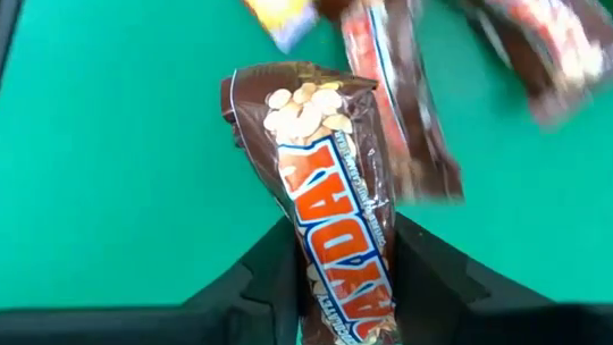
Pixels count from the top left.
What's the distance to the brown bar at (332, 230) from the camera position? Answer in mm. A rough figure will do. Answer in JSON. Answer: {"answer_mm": 82}
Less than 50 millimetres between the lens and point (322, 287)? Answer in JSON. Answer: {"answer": false}
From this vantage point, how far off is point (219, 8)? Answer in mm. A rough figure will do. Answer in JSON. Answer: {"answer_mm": 156}
